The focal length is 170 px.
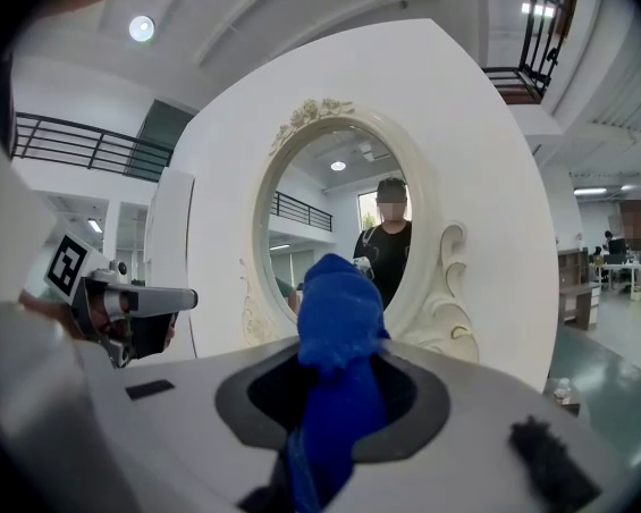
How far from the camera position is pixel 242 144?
717 mm

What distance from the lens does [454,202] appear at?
233mm

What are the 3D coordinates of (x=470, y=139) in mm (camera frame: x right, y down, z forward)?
(285, -229, 216)

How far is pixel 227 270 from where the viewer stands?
71.1 cm

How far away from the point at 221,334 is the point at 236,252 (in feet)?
1.415

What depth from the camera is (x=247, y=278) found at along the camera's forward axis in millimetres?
542

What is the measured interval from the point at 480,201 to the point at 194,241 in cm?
136.7

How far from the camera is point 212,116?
119.7 cm

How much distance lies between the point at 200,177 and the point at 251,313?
1.140m

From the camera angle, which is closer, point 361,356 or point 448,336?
point 361,356

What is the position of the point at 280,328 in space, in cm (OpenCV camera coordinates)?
(-11.0, 19.5, 44.4)

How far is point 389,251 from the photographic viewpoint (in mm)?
320

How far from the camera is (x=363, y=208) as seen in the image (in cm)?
37.2

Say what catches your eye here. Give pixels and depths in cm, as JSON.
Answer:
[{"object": "cloth", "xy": [337, 324], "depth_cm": 8.4}]

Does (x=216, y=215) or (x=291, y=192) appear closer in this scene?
(x=291, y=192)

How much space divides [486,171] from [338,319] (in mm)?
360

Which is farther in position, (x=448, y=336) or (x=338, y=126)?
(x=338, y=126)

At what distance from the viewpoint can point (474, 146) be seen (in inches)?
8.38
